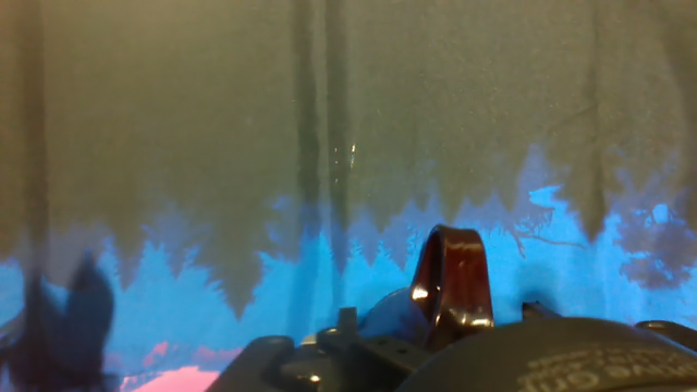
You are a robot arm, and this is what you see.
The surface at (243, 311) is 0 cm above the table.
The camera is 38 cm above the table.
